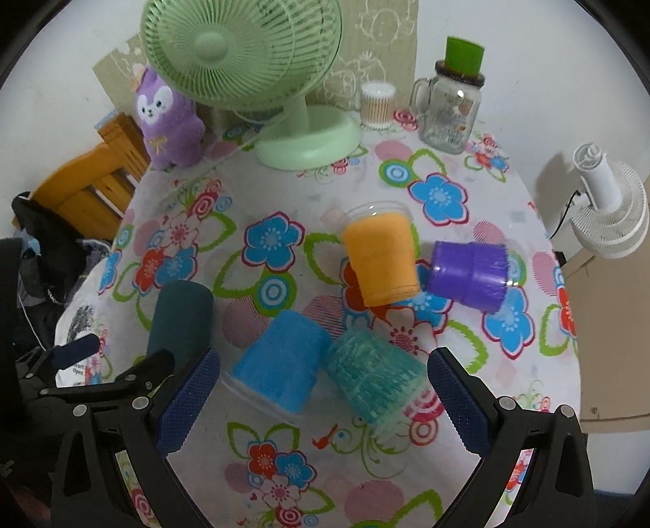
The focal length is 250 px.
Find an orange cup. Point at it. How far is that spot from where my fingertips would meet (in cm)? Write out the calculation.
Where the fingertips would meet: pixel (325, 347), depth ≈ 12.9 cm
Orange cup: pixel (375, 233), depth ≈ 20.9 cm
Forward = object depth - fingertip depth = 20.9 - 12.9 = 8.0 cm
Right of the fingertips ≈ 4.4 cm
Down from the fingertips ≈ -7.5 cm
Straight-line distance = √(forward² + right² + down²) = √(8.0² + 4.4² + (-7.5)²) = 11.8 cm
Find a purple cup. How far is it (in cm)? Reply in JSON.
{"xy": [468, 273], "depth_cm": 19.2}
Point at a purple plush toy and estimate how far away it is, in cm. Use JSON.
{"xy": [172, 129], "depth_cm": 31.2}
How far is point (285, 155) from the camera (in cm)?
33.4
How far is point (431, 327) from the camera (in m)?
0.232
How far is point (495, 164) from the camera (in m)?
0.316
